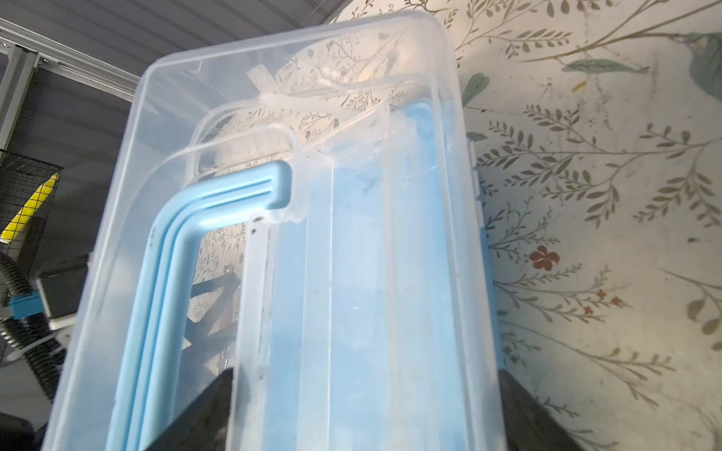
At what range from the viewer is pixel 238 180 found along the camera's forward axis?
107 millimetres

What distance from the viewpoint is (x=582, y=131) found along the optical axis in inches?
6.78

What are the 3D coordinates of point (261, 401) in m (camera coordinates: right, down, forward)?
(-0.047, 0.078, 0.148)

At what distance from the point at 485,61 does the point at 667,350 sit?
202 mm

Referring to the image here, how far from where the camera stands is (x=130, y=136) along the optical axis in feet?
0.411

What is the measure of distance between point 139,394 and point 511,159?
0.220m

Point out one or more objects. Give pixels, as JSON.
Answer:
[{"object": "clear lid", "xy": [372, 279]}]

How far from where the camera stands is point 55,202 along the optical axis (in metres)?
0.632

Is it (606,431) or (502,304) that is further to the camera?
(502,304)

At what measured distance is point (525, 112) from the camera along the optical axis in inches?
7.84

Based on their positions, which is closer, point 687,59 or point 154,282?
point 154,282

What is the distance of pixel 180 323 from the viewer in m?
0.102

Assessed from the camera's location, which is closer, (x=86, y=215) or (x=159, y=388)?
(x=159, y=388)

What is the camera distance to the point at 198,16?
0.518 metres

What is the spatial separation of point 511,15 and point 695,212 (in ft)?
0.561

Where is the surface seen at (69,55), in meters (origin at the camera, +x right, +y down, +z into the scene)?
(-0.608, -0.335, 0.633)

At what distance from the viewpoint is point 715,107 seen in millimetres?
134

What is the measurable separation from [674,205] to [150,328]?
0.223 metres
